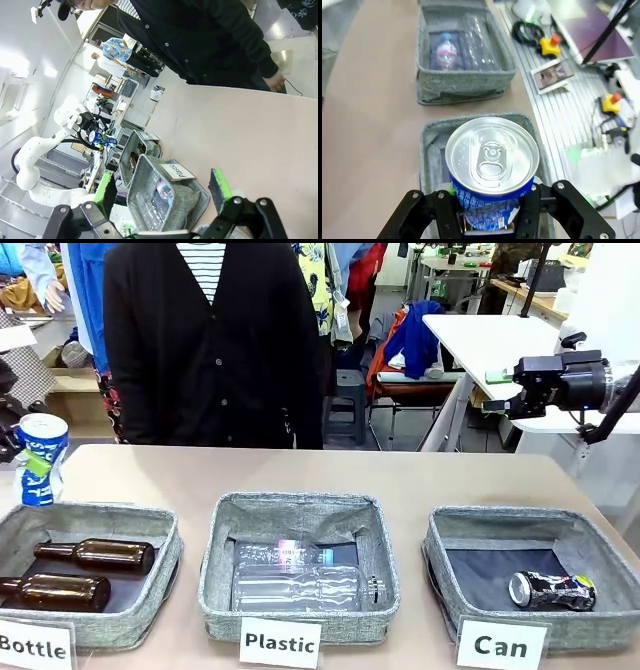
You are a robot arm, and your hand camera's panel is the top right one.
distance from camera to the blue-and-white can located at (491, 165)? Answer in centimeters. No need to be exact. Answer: around 10 centimeters
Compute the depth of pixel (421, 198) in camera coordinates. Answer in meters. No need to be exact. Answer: around 0.10 meters
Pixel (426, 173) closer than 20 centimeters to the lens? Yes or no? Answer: no
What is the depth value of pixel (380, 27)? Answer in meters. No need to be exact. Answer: around 0.51 meters
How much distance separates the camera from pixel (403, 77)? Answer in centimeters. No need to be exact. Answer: around 44 centimeters
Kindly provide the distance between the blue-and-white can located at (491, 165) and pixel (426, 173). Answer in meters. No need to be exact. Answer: around 0.27 meters
